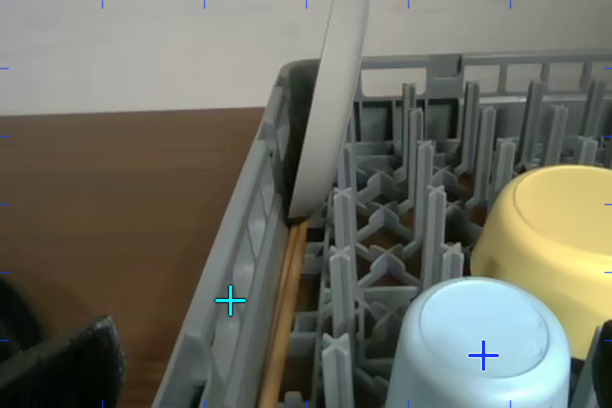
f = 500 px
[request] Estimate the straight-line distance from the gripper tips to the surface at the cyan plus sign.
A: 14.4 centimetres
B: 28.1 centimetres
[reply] A
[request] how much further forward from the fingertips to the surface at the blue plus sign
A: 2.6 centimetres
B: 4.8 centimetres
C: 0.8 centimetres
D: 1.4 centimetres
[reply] B
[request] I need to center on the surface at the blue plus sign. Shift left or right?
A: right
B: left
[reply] A
